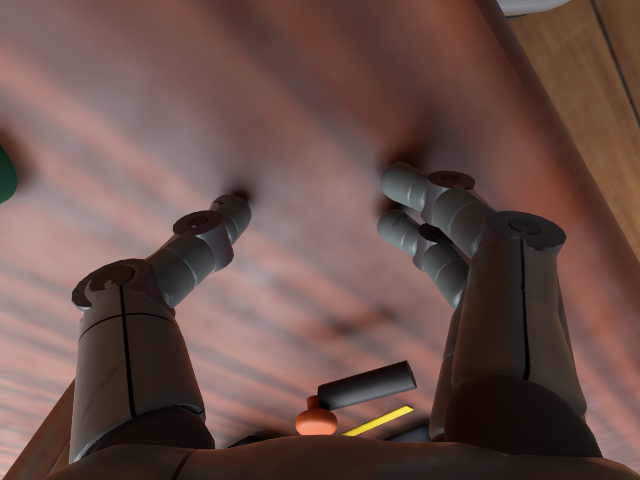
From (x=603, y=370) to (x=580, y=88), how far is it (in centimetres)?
95.7

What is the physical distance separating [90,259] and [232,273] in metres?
0.076

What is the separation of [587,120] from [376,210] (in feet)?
3.744

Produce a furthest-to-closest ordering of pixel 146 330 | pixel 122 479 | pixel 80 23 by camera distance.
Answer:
pixel 80 23 → pixel 146 330 → pixel 122 479

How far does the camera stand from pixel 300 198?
0.132 metres

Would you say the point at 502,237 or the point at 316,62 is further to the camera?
the point at 316,62

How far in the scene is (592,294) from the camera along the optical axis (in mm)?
175

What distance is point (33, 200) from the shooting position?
0.425ft

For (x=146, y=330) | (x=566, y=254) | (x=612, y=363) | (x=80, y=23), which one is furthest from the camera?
(x=612, y=363)

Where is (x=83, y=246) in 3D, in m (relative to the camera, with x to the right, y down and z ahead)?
(-0.125, 0.003, 0.146)

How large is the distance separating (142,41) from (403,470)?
13.5 centimetres

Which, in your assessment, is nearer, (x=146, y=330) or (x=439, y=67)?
(x=146, y=330)

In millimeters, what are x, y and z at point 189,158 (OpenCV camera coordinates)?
(-57, -35, 120)

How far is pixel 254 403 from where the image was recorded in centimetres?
25.1

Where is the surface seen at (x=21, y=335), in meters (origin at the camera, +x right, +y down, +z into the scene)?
(-0.203, 0.065, 0.188)

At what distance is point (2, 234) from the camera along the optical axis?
0.140 meters

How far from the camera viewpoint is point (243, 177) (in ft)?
0.411

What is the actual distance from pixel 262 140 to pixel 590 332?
0.259m

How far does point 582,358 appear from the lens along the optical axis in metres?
0.218

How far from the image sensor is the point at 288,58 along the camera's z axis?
0.099m

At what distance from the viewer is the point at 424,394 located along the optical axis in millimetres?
248

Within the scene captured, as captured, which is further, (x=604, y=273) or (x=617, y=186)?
(x=617, y=186)

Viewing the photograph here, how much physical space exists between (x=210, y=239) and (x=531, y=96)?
13.9 centimetres
